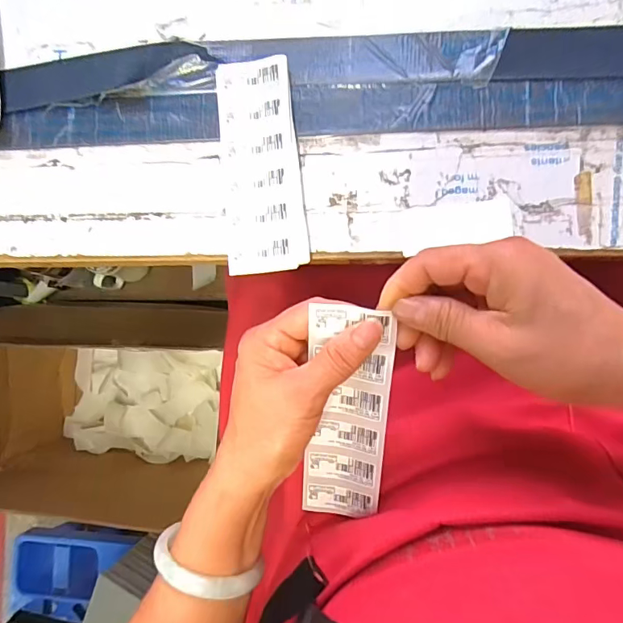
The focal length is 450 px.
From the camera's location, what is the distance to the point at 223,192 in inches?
13.26

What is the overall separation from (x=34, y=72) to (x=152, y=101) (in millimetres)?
109

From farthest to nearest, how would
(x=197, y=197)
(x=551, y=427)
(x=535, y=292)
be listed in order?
(x=197, y=197), (x=551, y=427), (x=535, y=292)

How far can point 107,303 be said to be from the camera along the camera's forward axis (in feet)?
3.20

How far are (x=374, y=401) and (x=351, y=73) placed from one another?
240mm

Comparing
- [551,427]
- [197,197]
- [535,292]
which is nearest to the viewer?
[535,292]

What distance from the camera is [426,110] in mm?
330

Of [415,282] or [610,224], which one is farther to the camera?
[610,224]

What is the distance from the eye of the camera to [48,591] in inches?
39.16

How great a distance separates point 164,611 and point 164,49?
15.51 inches

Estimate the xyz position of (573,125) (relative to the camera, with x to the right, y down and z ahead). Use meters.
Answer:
(0.183, -0.130, 0.317)

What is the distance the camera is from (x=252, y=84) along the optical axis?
0.33 meters

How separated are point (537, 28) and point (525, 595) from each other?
36.1 cm

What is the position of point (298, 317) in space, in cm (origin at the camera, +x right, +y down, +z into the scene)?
(-0.8, 0.3, 26.4)

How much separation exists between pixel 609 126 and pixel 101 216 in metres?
0.38

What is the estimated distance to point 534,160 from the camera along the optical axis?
320 millimetres

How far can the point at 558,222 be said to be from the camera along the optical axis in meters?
0.32

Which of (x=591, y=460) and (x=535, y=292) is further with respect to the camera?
(x=591, y=460)

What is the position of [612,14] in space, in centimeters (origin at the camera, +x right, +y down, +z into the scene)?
(21.1, -20.8, 31.9)

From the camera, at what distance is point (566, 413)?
0.31 metres

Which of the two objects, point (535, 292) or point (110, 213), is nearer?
point (535, 292)

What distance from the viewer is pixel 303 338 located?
0.885ft

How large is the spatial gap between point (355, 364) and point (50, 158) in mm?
305
